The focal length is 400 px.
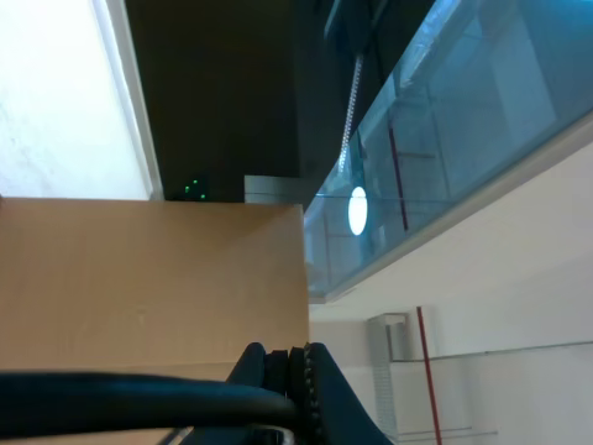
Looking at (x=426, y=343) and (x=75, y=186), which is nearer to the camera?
(x=75, y=186)

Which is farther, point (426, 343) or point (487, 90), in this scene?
point (426, 343)

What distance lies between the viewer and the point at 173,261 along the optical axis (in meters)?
1.00

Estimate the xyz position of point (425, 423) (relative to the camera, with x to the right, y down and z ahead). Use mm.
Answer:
(1018, 1585, 3172)

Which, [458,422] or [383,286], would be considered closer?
[383,286]

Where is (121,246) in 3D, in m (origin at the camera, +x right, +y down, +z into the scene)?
(-0.437, 0.060, 0.991)

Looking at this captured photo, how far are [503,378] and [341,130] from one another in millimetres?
2245

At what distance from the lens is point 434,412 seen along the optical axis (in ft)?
10.43

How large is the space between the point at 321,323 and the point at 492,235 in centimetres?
240.2

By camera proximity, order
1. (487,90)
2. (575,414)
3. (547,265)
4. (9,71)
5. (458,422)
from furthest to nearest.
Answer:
(458,422) → (575,414) → (547,265) → (487,90) → (9,71)

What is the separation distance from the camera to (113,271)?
967 millimetres

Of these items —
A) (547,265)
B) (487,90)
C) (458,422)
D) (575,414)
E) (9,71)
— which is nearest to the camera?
(9,71)

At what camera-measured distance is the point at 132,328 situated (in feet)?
3.06

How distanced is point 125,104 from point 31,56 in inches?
5.95

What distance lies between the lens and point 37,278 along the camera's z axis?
92.6 centimetres

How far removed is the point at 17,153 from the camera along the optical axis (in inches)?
31.49

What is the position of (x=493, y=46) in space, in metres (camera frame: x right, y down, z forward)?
(0.557, -0.498, 1.141)

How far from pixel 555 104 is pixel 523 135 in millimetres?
114

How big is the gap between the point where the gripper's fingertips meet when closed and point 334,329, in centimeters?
367.6

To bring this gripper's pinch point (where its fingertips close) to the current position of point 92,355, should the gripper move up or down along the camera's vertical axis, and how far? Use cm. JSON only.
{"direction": "down", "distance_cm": 26.9}

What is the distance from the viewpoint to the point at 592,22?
2.745 ft

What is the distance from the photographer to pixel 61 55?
0.57 meters

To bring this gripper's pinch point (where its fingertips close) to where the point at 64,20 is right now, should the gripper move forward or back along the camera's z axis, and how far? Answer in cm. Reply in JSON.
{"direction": "forward", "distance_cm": 42.4}

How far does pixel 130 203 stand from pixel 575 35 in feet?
3.64

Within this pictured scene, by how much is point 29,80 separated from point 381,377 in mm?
3511

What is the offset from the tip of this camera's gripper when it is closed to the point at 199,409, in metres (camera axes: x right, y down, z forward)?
(-0.010, -0.008, -0.041)

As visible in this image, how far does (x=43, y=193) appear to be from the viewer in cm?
97.2
